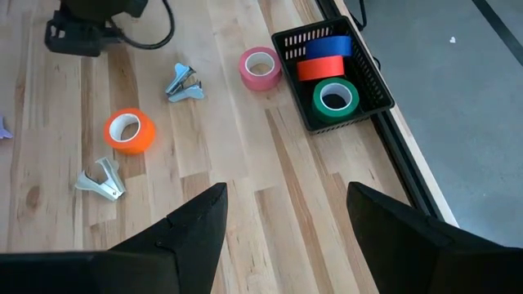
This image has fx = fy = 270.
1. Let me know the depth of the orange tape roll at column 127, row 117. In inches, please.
14.4 inches
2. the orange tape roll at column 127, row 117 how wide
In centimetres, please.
6.5 centimetres
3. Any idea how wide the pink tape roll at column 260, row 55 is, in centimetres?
5.9 centimetres
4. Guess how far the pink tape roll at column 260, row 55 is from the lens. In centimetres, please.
39.5 centimetres
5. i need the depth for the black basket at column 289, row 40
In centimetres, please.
37.7 centimetres
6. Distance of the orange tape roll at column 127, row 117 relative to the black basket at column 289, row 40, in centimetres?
25.2 centimetres
